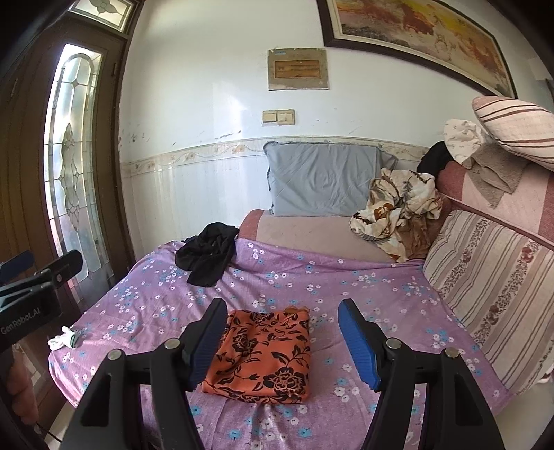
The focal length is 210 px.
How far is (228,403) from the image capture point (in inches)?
12.77

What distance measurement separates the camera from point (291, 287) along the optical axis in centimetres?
75.7

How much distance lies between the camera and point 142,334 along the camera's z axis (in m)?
0.48

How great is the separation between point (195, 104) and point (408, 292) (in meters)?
1.37

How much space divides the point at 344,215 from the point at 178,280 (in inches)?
30.48

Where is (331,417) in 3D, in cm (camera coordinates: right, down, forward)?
(9.7, 32.9, 29.2)

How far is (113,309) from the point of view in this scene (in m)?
0.56

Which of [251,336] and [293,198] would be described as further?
[293,198]

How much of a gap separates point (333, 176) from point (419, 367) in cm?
95.8

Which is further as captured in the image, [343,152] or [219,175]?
[219,175]

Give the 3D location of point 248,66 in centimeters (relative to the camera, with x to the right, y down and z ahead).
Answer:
(-17.2, -95.7, 85.5)

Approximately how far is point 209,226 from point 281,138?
1.868 ft

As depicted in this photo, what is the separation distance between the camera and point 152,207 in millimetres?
1171

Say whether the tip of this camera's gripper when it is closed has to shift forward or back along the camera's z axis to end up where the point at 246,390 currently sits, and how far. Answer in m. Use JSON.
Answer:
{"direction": "forward", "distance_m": 0.186}

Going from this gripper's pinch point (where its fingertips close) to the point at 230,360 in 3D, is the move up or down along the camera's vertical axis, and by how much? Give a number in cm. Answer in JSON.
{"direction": "down", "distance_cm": 20.2}

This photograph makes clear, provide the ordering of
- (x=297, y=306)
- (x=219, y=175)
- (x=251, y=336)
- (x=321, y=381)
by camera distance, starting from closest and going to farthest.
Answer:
(x=321, y=381), (x=251, y=336), (x=297, y=306), (x=219, y=175)

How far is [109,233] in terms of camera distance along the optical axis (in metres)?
0.97

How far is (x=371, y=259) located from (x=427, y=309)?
1.072 feet

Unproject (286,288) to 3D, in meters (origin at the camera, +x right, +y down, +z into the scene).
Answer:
(0.022, 0.164, 0.747)

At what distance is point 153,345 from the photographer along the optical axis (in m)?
0.45

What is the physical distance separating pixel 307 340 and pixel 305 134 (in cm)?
93.5

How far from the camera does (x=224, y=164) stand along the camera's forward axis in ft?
3.44

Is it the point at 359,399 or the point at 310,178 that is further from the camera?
the point at 310,178

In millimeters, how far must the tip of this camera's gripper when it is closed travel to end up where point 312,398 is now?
352

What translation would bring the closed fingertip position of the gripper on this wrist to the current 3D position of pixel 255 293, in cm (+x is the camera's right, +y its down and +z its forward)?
(-8.3, 13.5, 57.5)

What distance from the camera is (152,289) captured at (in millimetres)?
713

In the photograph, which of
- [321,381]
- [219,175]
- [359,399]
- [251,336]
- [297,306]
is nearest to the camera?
[359,399]
